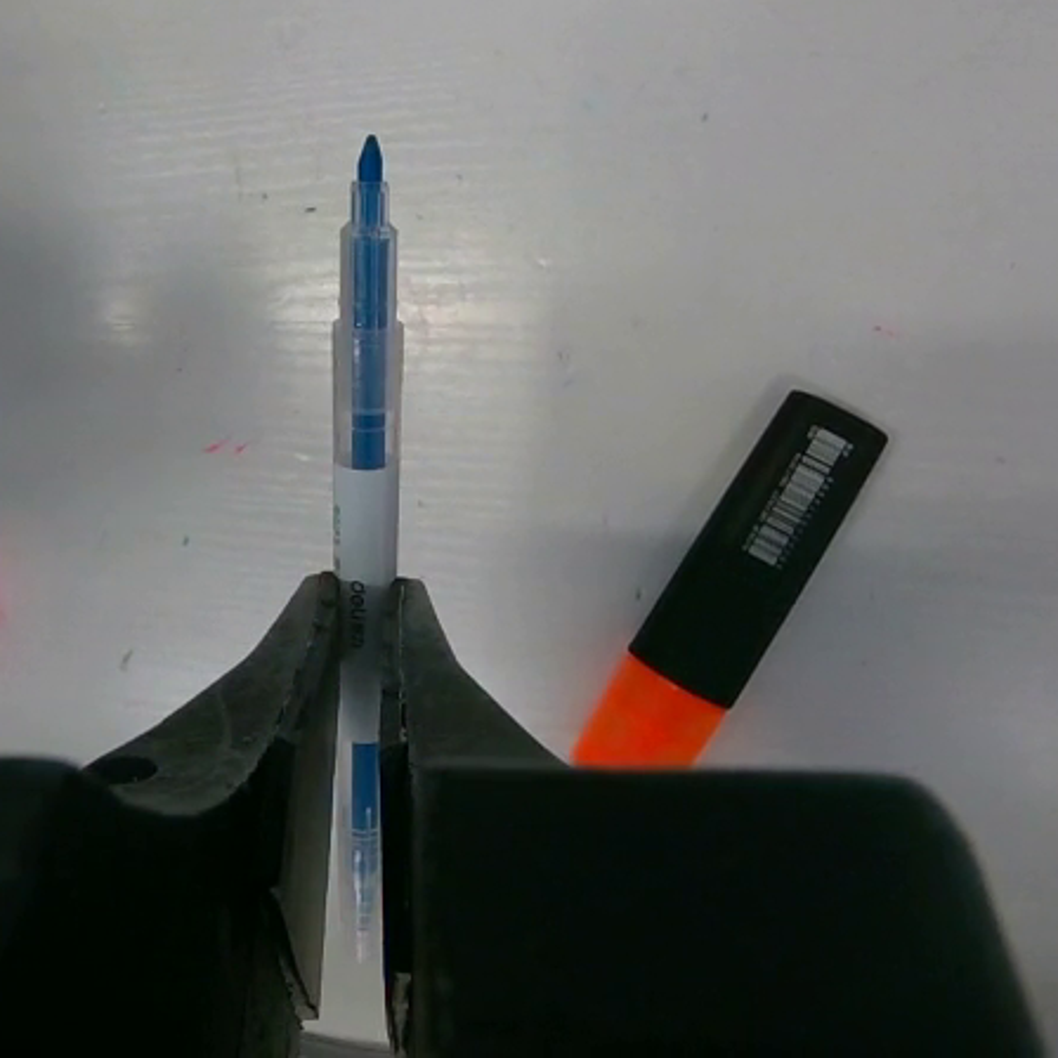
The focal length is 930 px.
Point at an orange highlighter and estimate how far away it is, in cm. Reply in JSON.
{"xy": [714, 622], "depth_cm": 21.5}
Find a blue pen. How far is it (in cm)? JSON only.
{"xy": [367, 331], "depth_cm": 12.9}
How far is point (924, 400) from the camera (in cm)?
21.1
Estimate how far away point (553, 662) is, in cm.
23.8
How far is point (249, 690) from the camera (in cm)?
9.6
